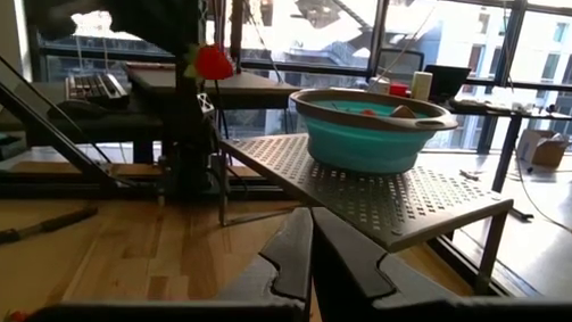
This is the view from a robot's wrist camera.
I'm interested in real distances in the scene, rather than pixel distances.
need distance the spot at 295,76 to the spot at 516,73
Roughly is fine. Straight line: 2.3 meters.
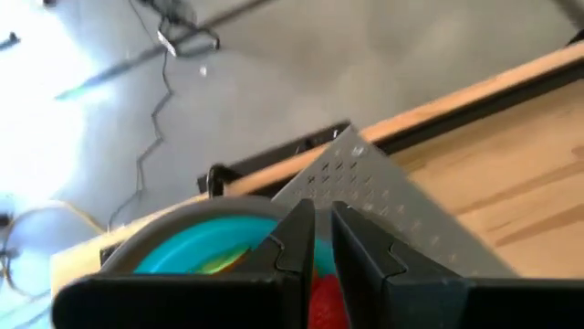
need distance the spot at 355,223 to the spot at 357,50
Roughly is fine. Straight line: 1.4 meters.
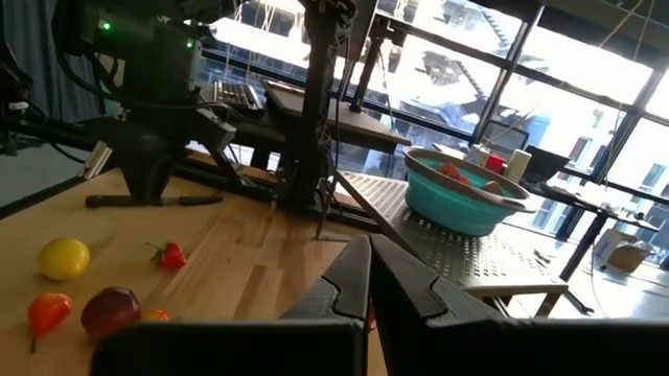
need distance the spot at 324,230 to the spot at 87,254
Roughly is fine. Straight line: 0.4 meters.
